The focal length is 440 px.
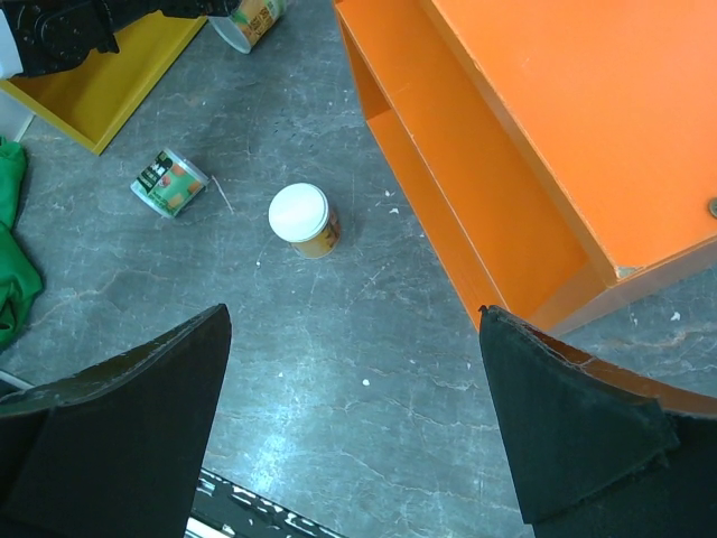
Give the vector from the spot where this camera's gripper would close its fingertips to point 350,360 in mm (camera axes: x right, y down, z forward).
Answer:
(-7, 83, 337)

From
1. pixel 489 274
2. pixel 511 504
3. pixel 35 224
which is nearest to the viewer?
pixel 489 274

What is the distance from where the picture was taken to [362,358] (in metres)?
0.485

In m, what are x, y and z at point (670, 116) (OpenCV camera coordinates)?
(0.104, -0.051, 0.144)

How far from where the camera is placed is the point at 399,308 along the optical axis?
0.493m

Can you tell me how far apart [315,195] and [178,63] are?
1.243 feet

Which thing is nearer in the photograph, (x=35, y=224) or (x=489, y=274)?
(x=489, y=274)

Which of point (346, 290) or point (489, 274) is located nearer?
point (489, 274)

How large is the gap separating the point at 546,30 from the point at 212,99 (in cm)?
56.6

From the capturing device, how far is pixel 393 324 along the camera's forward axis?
1.605 feet

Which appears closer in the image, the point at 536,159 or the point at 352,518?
the point at 536,159

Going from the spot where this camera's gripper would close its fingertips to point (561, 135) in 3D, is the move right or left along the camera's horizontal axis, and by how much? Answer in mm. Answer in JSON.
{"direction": "right", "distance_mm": 72}

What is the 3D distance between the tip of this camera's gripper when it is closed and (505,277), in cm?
17.7

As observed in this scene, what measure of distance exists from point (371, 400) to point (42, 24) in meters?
0.449

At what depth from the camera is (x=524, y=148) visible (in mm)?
158

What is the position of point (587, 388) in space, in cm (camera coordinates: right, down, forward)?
(4.3, 2.2, 8.1)

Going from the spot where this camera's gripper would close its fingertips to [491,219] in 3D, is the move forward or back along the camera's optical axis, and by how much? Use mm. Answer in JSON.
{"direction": "forward", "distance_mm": 158}

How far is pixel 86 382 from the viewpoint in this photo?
8.5 centimetres

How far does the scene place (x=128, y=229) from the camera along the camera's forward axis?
0.590 m

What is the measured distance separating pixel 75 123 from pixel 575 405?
0.759 metres

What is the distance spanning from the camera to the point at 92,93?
652mm

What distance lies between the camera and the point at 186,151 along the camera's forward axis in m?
0.609

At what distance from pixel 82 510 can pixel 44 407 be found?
0.020 metres

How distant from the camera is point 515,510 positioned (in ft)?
1.368

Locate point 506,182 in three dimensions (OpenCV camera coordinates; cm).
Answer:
(10.6, -6.3, 31.2)

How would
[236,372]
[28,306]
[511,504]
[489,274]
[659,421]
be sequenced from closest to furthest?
[659,421] < [489,274] < [511,504] < [236,372] < [28,306]

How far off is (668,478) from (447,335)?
42.0 cm
